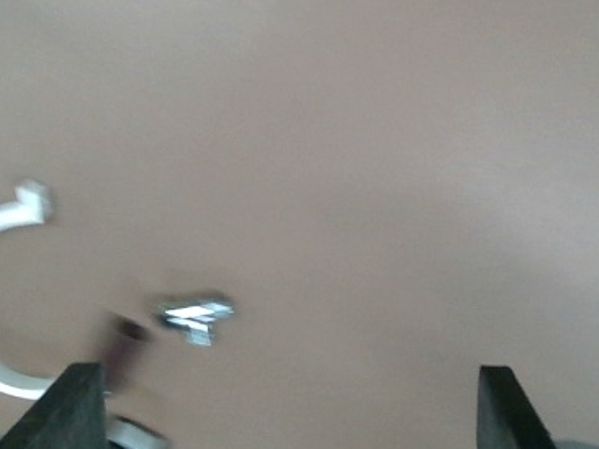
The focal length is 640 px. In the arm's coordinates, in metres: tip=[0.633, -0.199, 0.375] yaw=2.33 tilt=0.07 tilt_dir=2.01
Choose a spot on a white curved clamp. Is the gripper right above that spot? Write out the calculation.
White curved clamp: at (33, 207)
Going straight down, the gripper lands at: (289, 186)
Offset right in the image ≈ -0.208 m
Offset up in the image ≈ -0.010 m
Image right, in the arm's axes = (cos(yaw), sin(yaw)) = (cos(2.33), sin(2.33)) = (-0.688, 0.725)
Image up, in the arm's axes = (-sin(yaw), cos(yaw)) = (-0.725, -0.688)
Move = offset right * image right + offset up * image up = -0.208 * (-0.688, 0.725) + (-0.010) * (-0.725, -0.688) = (0.150, -0.144) m
New position = tip + move = (0.633, -0.199) + (0.150, -0.144) = (0.783, -0.343) m
Distance to move = sqrt(0.150^2 + (-0.144)^2) = 0.208 m
Lined up (within 0.02 m)? 0.208 >= 0.02, so no
